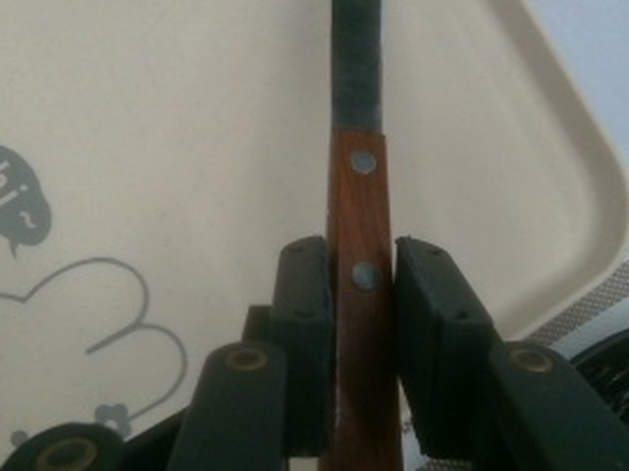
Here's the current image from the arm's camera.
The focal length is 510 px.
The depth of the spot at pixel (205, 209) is 15 cm.
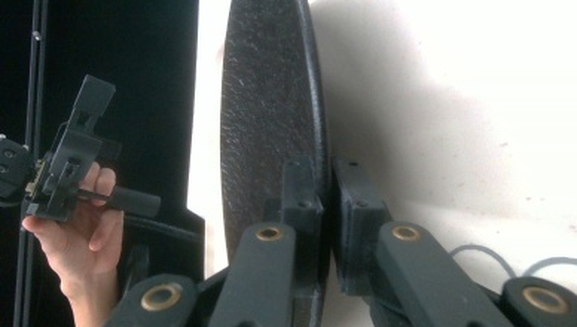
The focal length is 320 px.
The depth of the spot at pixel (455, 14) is 10 cm.
